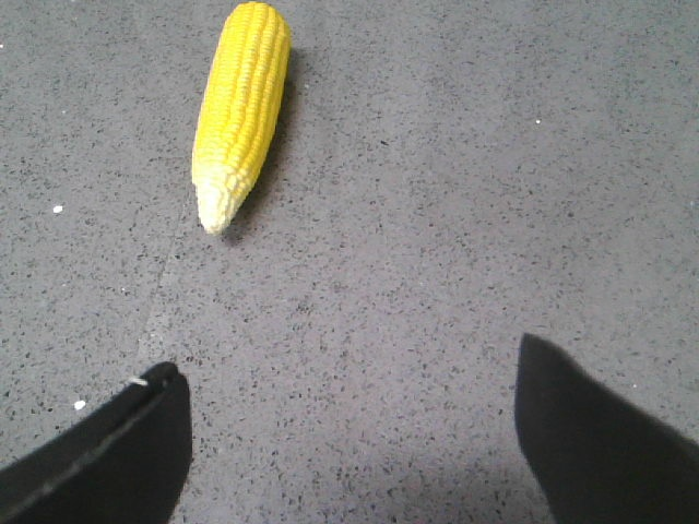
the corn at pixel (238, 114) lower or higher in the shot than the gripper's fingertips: Higher.
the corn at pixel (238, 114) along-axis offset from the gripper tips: 0.229 meters.
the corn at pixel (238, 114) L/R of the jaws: Left.
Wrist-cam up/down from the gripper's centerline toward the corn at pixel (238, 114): Up.
